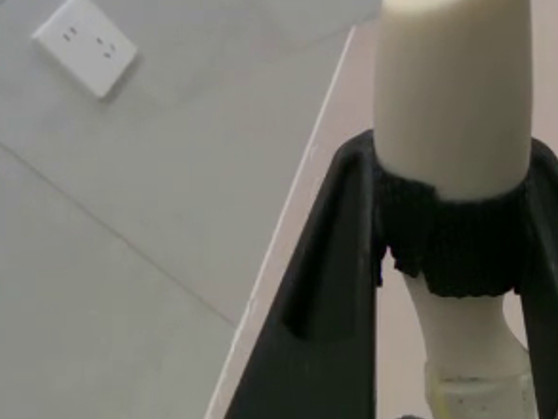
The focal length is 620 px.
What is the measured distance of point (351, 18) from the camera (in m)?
1.198

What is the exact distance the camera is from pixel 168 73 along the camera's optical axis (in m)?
0.794

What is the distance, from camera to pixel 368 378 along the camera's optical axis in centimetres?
7.4

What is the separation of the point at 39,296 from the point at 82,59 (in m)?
0.260

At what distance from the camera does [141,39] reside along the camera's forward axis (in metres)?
0.778

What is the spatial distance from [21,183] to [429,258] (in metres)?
0.575

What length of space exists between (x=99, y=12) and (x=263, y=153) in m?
0.270

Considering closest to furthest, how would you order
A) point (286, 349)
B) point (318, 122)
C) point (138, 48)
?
point (286, 349)
point (138, 48)
point (318, 122)

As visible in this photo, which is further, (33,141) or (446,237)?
(33,141)

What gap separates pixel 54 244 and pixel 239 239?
23.6cm

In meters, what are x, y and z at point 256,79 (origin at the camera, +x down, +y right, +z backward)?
(-0.190, -0.030, -0.920)

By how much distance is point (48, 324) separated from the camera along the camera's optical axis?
0.592 metres

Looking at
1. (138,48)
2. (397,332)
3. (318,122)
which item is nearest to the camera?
(397,332)

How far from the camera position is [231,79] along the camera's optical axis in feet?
2.887

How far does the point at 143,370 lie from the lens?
647mm

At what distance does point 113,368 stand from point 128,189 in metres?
0.186

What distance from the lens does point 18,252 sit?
0.592 m

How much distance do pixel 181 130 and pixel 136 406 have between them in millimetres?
321

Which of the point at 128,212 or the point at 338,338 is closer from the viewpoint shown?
the point at 338,338

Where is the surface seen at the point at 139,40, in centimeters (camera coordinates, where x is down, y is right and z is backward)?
(-20.0, -16.0, -77.5)

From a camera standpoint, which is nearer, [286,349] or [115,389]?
[286,349]

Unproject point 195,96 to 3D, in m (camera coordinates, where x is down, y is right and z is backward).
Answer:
(-0.144, -0.101, -0.815)

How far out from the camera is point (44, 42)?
67.5 cm
